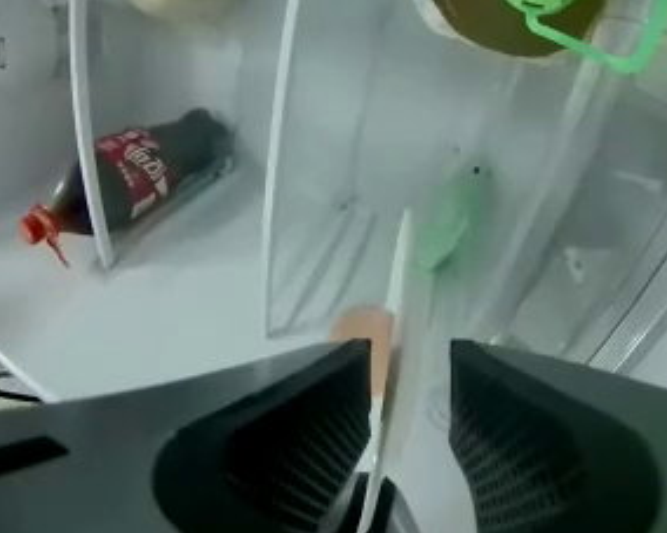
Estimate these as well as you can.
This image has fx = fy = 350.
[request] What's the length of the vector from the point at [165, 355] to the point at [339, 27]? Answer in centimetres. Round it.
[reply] They're about 43 centimetres apart.
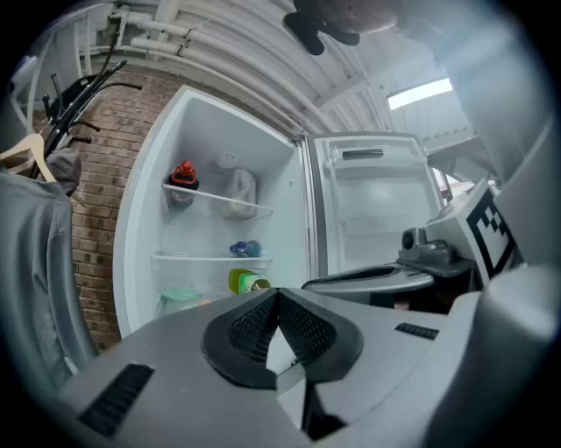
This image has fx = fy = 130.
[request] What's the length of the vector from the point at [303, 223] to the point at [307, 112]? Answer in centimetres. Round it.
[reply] They're about 169 centimetres apart.
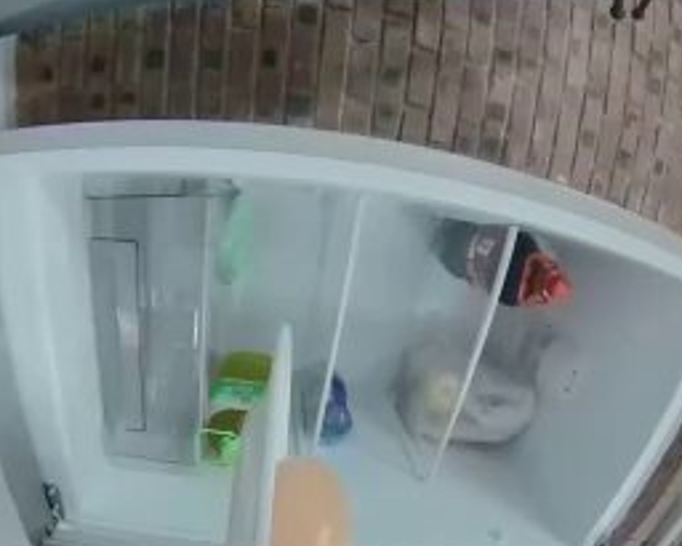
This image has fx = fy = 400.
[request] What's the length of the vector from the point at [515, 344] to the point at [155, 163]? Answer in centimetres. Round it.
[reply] They're about 71 centimetres apart.
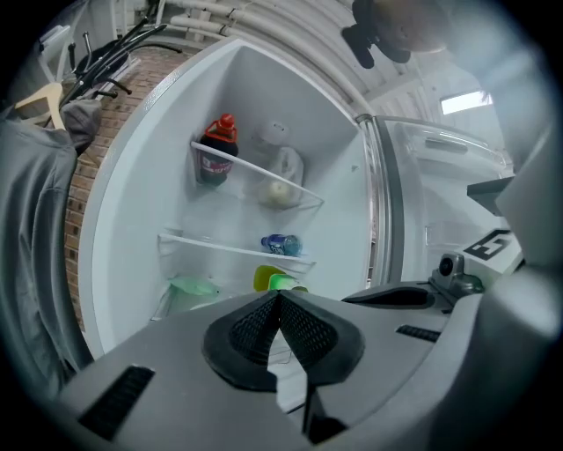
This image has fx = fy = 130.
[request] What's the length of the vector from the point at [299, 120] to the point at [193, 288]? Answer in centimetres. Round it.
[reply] They're about 60 centimetres apart.
